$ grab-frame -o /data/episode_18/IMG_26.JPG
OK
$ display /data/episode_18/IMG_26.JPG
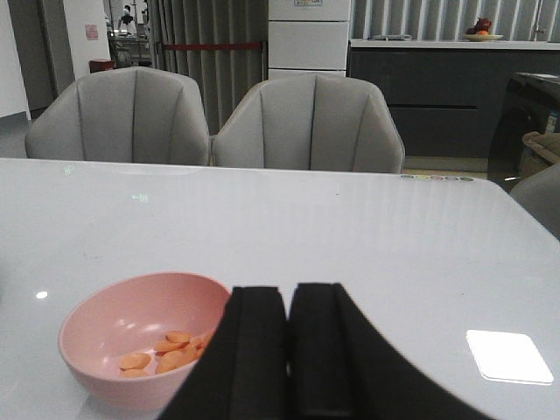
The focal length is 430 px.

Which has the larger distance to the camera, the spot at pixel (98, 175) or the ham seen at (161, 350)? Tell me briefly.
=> Looks like the spot at pixel (98, 175).
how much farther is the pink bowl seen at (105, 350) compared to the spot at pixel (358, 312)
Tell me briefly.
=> 26.6 centimetres farther.
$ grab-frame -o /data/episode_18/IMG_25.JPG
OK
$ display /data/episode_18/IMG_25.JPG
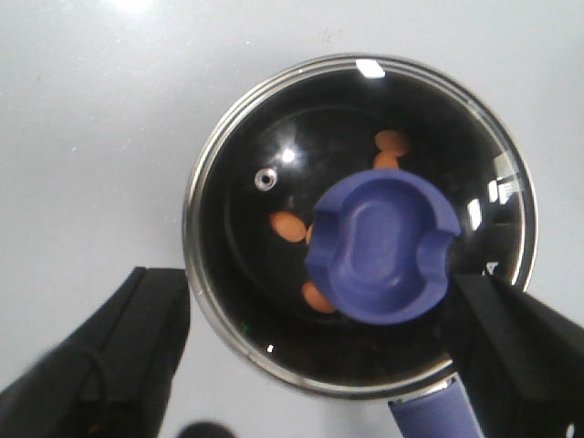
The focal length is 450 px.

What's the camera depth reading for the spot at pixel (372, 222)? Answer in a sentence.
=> The camera is 17.2 centimetres from the spot at pixel (372, 222).
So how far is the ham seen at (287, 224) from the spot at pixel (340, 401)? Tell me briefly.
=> About 11.4 centimetres apart.
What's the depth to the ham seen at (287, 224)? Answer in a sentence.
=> I'd say 29.3 centimetres.
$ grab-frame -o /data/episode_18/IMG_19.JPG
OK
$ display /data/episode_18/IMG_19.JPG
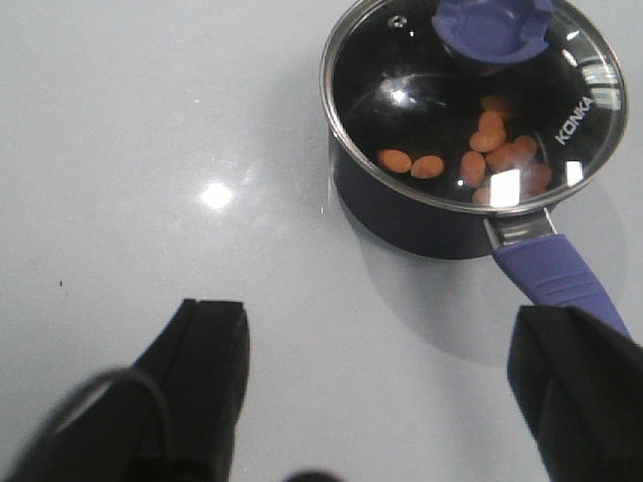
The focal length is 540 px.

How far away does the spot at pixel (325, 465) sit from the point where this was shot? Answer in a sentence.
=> Its depth is about 31.2 centimetres.
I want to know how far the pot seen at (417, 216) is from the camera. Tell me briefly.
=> Looks like 29.4 centimetres.
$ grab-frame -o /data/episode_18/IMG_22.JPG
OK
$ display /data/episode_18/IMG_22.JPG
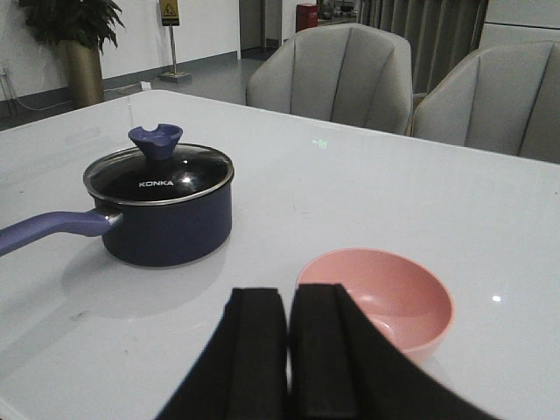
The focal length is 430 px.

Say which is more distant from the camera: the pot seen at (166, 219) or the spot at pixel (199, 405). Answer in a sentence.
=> It would be the pot seen at (166, 219).
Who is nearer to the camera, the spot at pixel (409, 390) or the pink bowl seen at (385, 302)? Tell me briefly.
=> Closer: the spot at pixel (409, 390)
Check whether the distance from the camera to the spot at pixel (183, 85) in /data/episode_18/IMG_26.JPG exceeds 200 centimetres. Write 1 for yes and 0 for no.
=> 0
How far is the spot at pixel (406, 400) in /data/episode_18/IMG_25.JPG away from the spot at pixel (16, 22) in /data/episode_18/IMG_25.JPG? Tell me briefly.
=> Roughly 33.0 centimetres.
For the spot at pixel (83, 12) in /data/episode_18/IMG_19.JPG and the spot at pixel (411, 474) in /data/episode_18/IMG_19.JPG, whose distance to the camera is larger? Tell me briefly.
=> Probably the spot at pixel (83, 12) in /data/episode_18/IMG_19.JPG.
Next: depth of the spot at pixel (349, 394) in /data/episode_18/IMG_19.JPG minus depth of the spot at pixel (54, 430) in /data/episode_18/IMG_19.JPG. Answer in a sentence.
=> Depth difference is 25.3 centimetres.
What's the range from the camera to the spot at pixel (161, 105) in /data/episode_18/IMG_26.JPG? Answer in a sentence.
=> The depth is 118.7 centimetres.
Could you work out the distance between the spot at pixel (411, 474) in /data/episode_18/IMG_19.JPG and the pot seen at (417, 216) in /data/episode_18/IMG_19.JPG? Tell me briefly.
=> Around 14.4 centimetres.
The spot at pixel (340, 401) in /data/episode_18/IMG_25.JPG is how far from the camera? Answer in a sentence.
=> I'd say 21.7 centimetres.
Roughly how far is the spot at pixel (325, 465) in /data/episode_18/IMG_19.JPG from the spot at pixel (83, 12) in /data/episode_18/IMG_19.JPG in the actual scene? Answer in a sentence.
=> It's about 39.9 centimetres.
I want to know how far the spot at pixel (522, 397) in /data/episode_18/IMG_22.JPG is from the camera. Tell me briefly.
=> Looks like 35.3 centimetres.
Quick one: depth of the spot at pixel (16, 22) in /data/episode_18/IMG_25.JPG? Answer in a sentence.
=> I'd say 29.4 centimetres.
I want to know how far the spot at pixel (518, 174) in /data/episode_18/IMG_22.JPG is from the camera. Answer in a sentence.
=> The camera is 74.6 centimetres from the spot at pixel (518, 174) in /data/episode_18/IMG_22.JPG.
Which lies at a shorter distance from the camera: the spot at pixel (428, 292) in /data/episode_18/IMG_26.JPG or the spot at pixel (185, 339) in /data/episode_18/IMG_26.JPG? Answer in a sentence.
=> Pretty sure it's the spot at pixel (185, 339) in /data/episode_18/IMG_26.JPG.
